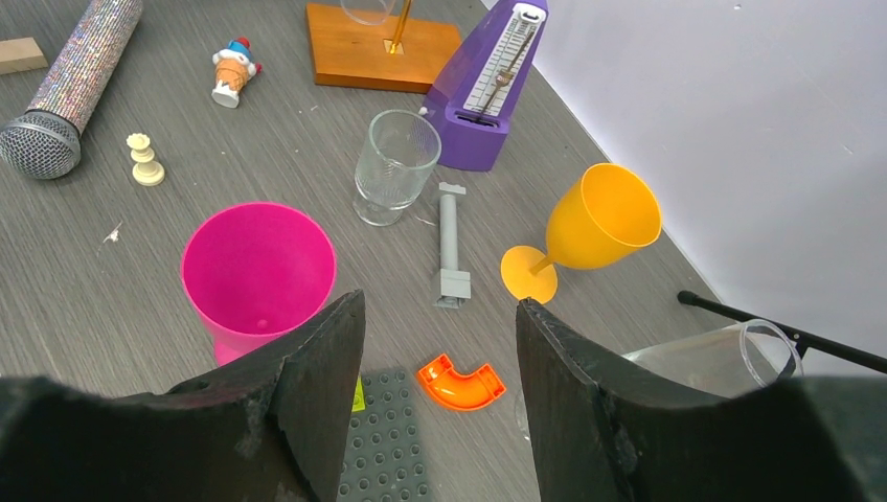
Question: Can you tell which is nearer the fingertips, the purple metronome @ (472, 96) or the pink bowl @ (259, 251)?
Answer: pink bowl

